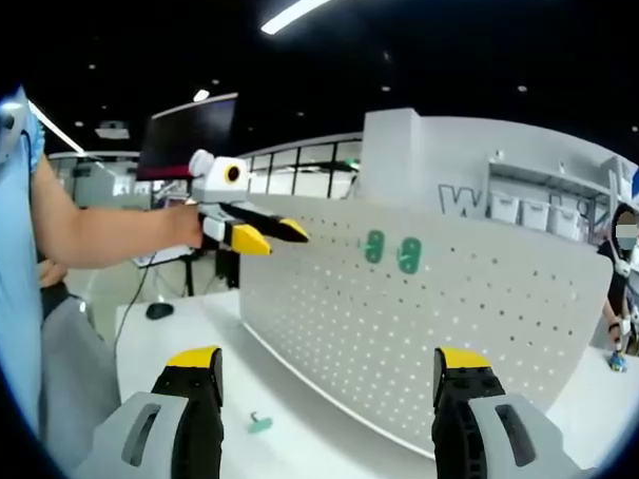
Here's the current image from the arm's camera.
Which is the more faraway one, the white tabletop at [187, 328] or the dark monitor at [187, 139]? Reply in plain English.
Comparing the white tabletop at [187, 328] with the dark monitor at [187, 139], the object at greater depth is the dark monitor.
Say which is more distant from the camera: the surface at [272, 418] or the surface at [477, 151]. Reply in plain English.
Between the surface at [272, 418] and the surface at [477, 151], the greater distance from the camera belongs to the surface at [477, 151].
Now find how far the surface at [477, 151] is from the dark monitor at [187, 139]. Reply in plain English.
The distance separating the dark monitor at [187, 139] and the surface at [477, 151] is roughly 275.9 cm.
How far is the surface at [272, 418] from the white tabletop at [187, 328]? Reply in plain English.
The vector from the surface at [272, 418] to the white tabletop at [187, 328] has a length of 35.7 cm.
